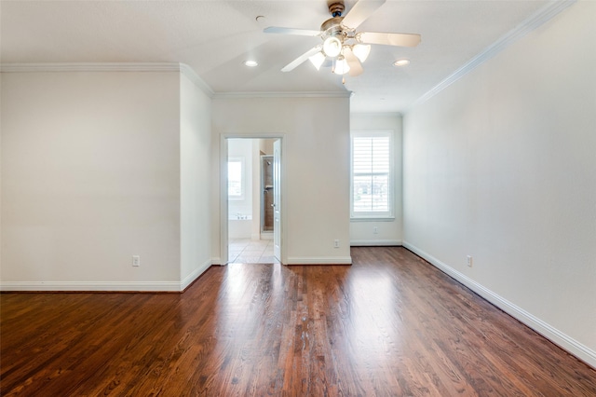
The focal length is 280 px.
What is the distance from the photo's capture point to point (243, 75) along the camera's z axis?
366 cm

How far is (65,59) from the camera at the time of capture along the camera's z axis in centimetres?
313

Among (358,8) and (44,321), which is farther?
(44,321)

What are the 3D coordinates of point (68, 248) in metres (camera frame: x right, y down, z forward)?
(-2.69, 0.58, 3.29)

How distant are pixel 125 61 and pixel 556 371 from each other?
4.76 metres

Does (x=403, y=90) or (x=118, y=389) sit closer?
(x=118, y=389)

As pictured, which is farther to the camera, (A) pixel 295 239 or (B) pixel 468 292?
(A) pixel 295 239

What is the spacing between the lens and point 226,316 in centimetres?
269

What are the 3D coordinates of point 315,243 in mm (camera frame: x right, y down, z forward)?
(270, 709, 4410)

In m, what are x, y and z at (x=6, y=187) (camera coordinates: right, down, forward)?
(-3.39, -0.12, 3.27)

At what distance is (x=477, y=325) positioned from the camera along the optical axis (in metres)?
2.48

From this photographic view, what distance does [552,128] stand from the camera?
223 cm

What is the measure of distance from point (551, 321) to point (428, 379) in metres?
1.27

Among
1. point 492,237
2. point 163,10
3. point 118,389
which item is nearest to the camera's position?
point 118,389

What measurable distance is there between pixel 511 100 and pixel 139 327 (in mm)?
4026

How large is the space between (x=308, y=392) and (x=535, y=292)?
83.5 inches

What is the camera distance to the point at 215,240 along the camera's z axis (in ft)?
14.5

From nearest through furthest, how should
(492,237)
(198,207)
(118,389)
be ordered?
(118,389) < (492,237) < (198,207)

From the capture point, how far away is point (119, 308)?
2879 millimetres

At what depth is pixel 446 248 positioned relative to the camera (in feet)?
13.0

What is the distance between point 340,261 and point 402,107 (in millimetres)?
3117

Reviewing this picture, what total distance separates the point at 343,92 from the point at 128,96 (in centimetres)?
288

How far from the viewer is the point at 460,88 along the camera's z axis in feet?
11.7
